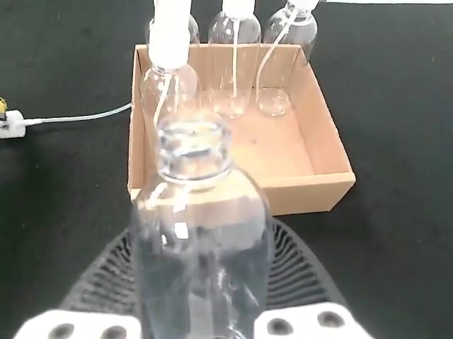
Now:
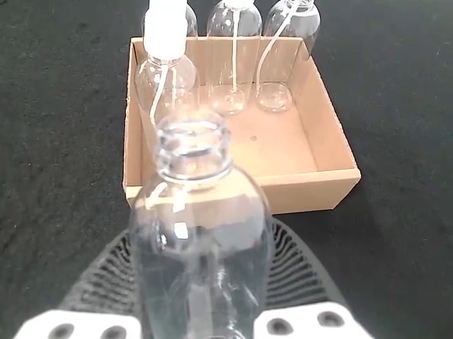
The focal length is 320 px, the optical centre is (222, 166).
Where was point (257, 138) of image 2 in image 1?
[256, 142]
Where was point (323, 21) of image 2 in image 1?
[320, 28]
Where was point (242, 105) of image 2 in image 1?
[242, 109]
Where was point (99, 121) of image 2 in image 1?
[103, 124]
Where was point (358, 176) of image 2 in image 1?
[353, 179]
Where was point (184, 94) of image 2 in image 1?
[186, 99]
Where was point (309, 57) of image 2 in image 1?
[307, 63]
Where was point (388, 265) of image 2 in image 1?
[383, 264]
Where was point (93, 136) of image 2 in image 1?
[98, 139]
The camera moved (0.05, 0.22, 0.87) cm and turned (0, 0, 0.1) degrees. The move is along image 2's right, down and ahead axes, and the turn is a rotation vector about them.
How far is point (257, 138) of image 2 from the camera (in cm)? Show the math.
Match in image 1: (256, 142)
Lens distortion: small
With the camera's turn undone = (256, 142) rotated by (0, 0, -0.1) degrees = (256, 142)
Shift in y = 142 - 138 = 4 px, too small to triangulate
Depth ≈ 27.0 cm
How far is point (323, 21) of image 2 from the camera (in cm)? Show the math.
Match in image 1: (320, 28)
Lens distortion: small
With the camera's turn undone = (320, 28) rotated by (0, 0, -0.1) degrees = (320, 28)
Shift in y = 28 - 21 = 7 px, too small to triangulate
Depth ≈ 36.3 cm
